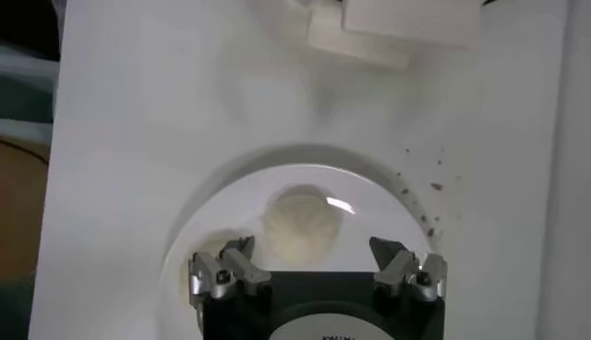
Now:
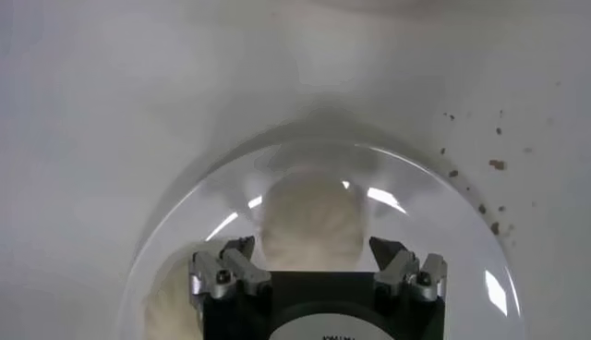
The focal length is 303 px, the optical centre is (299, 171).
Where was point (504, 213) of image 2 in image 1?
[439, 222]
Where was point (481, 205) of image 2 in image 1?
[423, 215]
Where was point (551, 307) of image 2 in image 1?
[465, 289]
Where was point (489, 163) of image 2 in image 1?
[431, 184]
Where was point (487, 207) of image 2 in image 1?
[426, 217]
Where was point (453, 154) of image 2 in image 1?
[406, 177]
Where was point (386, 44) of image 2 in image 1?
[363, 93]
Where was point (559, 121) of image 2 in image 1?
[482, 157]
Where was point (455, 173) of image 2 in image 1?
[406, 190]
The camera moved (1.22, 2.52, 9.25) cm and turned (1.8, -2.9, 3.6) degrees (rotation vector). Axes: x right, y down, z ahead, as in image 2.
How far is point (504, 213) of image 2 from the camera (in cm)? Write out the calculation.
Match in image 1: (439, 222)
Lens distortion: small
Without the rotation = (439, 222) rotated by (-1.8, 2.9, -3.6) degrees = (462, 224)
Shift in x = 462 - 504 = -42 px
Pixels from centre = 462 - 299 = 163 px
Depth = (focal length · move right - pixels from centre · move ahead) / shift = (303 · 1.22 - 163 · 9.25) / (-42) = (369.66 - 1507.75) / (-42) = -1138.09 / (-42) = 27.1 cm
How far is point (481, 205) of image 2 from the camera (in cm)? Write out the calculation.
Match in image 1: (423, 215)
Lens distortion: small
Without the rotation = (423, 215) rotated by (-1.8, 2.9, -3.6) degrees = (445, 217)
Shift in x = 445 - 481 = -36 px
Pixels from centre = 445 - 299 = 146 px
Depth = (focal length · move right - pixels from centre · move ahead) / shift = (303 · 1.22 - 146 · 9.25) / (-36) = (369.66 - 1350.5) / (-36) = -980.84 / (-36) = 27.2 cm
